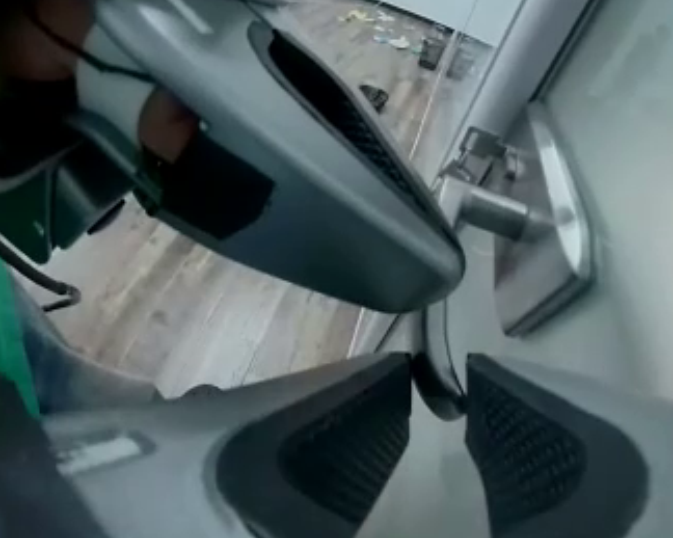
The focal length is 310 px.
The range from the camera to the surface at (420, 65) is ninety-five inches.
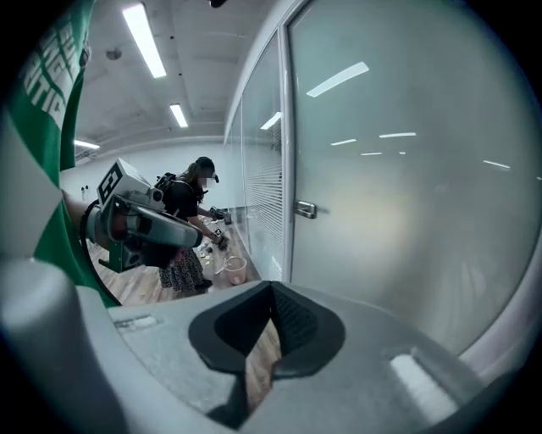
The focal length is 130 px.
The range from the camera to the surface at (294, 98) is twenty-one inches.
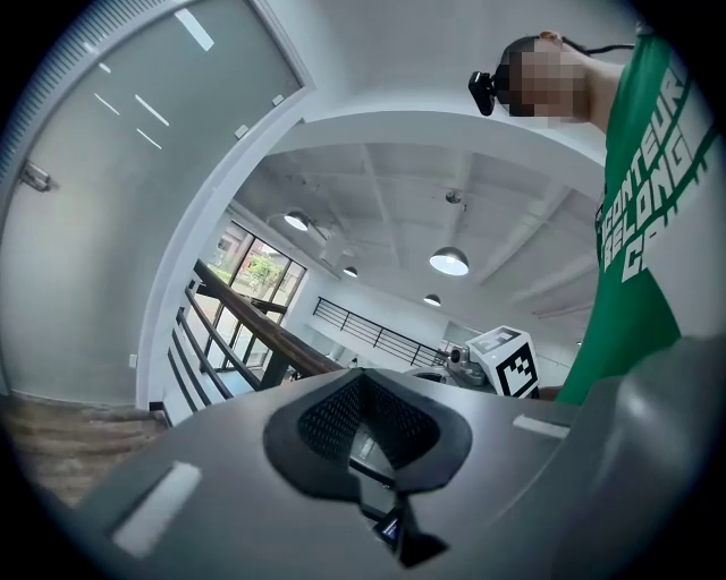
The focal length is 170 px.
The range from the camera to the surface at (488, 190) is eighty-five inches.
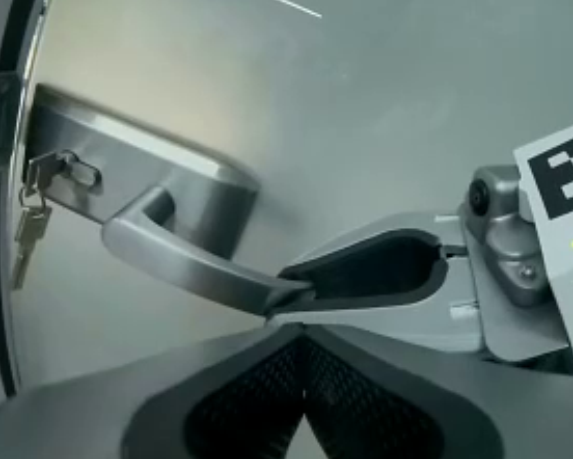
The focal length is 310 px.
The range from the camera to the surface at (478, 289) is five inches.
